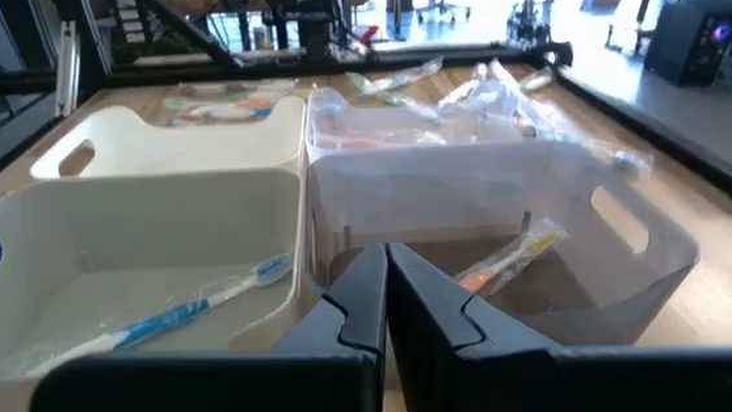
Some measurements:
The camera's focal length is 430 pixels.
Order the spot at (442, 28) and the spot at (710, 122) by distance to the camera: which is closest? spot at (710, 122)
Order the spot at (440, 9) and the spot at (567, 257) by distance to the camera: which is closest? spot at (567, 257)
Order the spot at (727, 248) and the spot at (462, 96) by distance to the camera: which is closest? spot at (727, 248)
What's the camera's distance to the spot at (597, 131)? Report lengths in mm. 520
